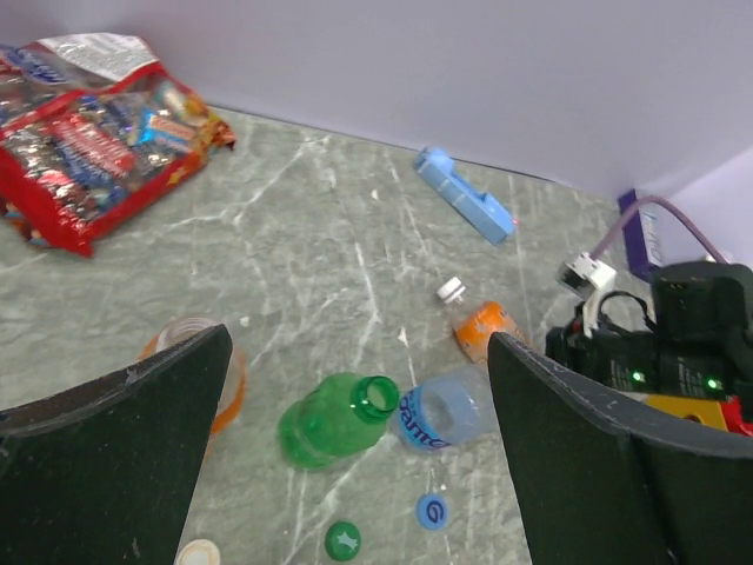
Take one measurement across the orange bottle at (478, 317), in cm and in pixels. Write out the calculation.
True size ≈ 5.8 cm
Edge pixels: (455, 334), (497, 305)
Apparent size = √((497 - 455)² + (334 - 305)²) = 51 px
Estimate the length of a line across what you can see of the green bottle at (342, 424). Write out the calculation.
True size ≈ 5.7 cm
Edge pixels: (323, 379), (354, 453)
Apparent size = √((354 - 323)² + (453 - 379)²) = 80 px
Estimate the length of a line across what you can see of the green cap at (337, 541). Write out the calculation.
True size ≈ 3.0 cm
Edge pixels: (325, 541), (360, 541)
Apparent size = 360 - 325 = 35 px
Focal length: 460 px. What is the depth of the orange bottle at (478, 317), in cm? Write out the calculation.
Depth = focal length × true size / apparent size = 460 × 5.8 / 51 = 52.3 cm
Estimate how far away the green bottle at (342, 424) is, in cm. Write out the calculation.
Depth = focal length × true size / apparent size = 460 × 5.7 / 80 = 32.8 cm
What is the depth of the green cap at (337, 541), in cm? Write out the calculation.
Depth = focal length × true size / apparent size = 460 × 3.0 / 35 = 39.4 cm
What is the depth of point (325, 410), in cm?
32.4
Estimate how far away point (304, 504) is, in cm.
39.6
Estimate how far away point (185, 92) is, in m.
0.481
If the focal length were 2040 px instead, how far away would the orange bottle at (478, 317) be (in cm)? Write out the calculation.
Depth = focal length × true size / apparent size = 2040 × 5.8 / 51 = 232.0 cm
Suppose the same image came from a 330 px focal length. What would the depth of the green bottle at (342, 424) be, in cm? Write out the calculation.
Depth = focal length × true size / apparent size = 330 × 5.7 / 80 = 23.5 cm
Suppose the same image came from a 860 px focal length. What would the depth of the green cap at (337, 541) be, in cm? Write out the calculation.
Depth = focal length × true size / apparent size = 860 × 3.0 / 35 = 73.7 cm
